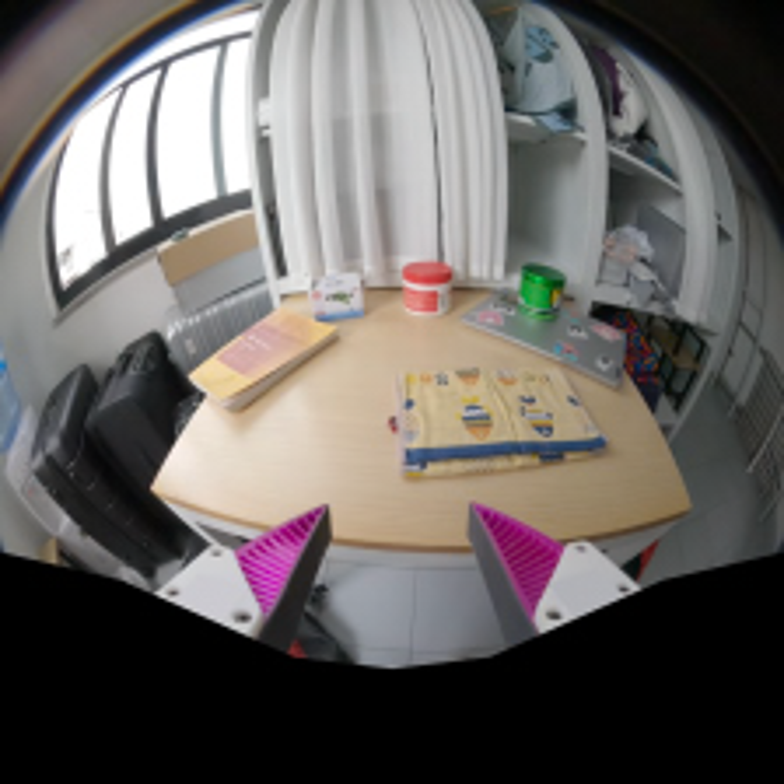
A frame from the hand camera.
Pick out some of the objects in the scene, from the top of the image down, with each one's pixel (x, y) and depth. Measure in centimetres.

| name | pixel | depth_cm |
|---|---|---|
| cardboard box | [229, 236] | 74.3 |
| white plastic bag | [628, 246] | 54.7 |
| small white box | [610, 271] | 60.7 |
| white jar with red lid | [425, 285] | 53.9 |
| green can | [540, 292] | 50.2 |
| small white box | [337, 295] | 56.6 |
| gray laptop | [596, 348] | 45.3 |
| yellow book | [243, 369] | 44.9 |
| yellow patterned fabric pouch | [453, 418] | 36.9 |

